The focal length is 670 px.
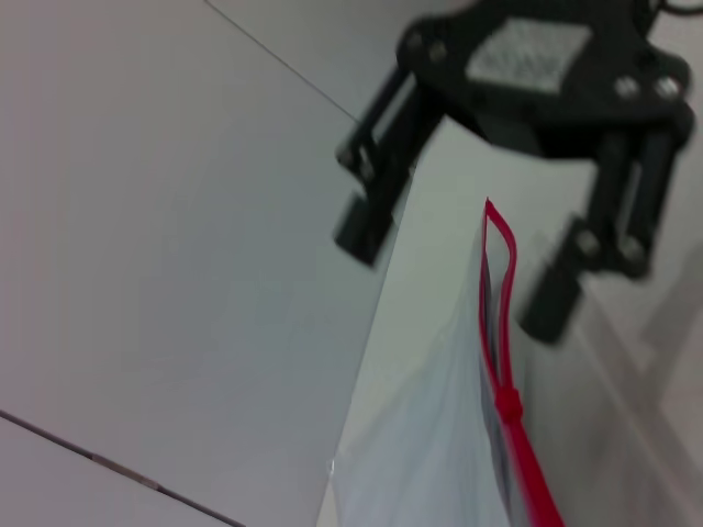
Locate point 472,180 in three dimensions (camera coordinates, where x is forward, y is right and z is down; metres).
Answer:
(0.600, 0.115, -0.077)

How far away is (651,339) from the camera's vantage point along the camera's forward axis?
1.108 ft

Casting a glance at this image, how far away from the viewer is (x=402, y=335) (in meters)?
0.538

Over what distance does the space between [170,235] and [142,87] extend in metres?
0.128

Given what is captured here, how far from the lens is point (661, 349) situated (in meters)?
0.329

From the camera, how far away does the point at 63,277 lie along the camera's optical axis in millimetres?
438

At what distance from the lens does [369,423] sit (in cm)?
50.3

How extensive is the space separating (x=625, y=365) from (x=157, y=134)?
14.71 inches

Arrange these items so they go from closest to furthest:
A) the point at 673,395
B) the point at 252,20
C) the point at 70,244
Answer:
the point at 673,395
the point at 70,244
the point at 252,20

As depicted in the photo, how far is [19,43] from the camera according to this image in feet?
1.589

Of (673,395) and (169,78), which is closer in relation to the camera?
(673,395)

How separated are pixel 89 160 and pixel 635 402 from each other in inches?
15.13

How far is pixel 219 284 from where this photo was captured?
0.505 meters

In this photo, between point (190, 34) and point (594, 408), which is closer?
point (594, 408)

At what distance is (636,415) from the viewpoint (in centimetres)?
31.8

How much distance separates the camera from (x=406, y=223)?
2.174 feet

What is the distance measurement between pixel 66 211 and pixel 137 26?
0.614 feet

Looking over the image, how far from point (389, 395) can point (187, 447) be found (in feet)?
0.496

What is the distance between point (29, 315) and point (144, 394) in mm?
87

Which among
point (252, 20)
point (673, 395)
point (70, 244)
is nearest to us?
point (673, 395)

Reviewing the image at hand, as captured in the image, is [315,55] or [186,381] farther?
[315,55]

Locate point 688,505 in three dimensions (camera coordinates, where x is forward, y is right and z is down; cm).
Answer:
(27.2, 13.9, 9.7)

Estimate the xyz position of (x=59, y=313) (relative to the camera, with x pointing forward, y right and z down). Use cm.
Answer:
(42.8, -18.0, 3.0)
